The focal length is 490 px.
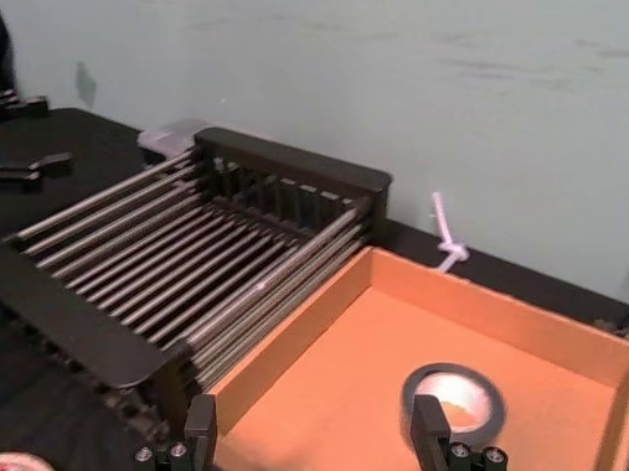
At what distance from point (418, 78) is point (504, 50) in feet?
0.252

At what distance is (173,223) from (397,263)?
0.233 meters

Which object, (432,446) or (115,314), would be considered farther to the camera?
(115,314)

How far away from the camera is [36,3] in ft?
2.664

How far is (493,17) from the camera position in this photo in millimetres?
378

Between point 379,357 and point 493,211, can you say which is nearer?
point 379,357

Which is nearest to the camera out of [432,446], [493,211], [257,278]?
[432,446]

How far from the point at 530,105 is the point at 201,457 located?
1.163 feet

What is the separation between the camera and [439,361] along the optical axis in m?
0.343

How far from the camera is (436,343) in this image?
0.358m

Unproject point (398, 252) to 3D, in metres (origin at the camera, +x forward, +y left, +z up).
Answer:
(0.461, -0.079, -0.016)

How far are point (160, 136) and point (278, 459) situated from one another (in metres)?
0.434

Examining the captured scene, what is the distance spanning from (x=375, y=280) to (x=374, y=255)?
0.079 feet

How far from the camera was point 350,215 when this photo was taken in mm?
369

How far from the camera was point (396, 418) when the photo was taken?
0.304 meters

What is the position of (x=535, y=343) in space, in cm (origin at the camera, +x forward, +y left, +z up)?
(34.1, -15.4, -7.6)

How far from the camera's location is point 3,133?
77.8 cm

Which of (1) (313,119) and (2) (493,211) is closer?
(2) (493,211)

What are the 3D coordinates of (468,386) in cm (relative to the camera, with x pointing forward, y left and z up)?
(29.5, -9.4, -9.2)

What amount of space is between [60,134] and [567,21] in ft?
2.332

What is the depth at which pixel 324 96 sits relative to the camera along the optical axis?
0.512 meters

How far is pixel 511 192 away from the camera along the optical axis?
1.396ft

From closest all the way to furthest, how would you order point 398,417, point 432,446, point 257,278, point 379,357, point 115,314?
point 432,446, point 398,417, point 379,357, point 115,314, point 257,278
